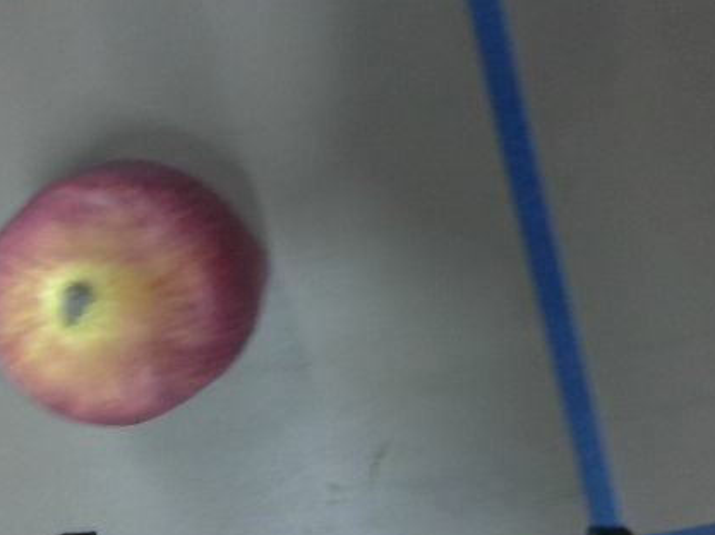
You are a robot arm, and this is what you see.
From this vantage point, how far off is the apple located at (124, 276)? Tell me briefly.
8.8 in.
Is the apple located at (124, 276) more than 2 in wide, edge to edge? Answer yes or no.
Yes.
